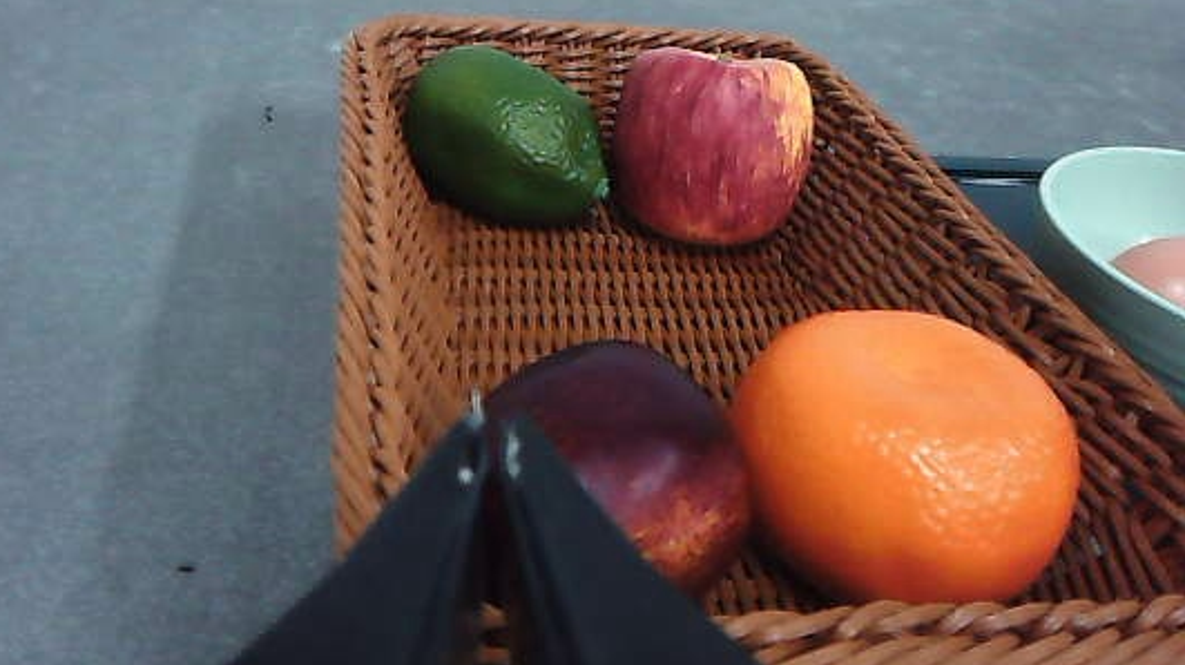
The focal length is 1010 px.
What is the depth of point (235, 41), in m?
0.526
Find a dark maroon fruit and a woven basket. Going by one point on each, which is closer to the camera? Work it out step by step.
Dark maroon fruit: at (639, 447), depth ~ 20.5 cm
Woven basket: at (431, 317), depth ~ 29.8 cm
Depths: 20.5 < 29.8
Answer: dark maroon fruit
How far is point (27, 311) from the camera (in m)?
0.326
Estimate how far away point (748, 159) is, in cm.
34.0
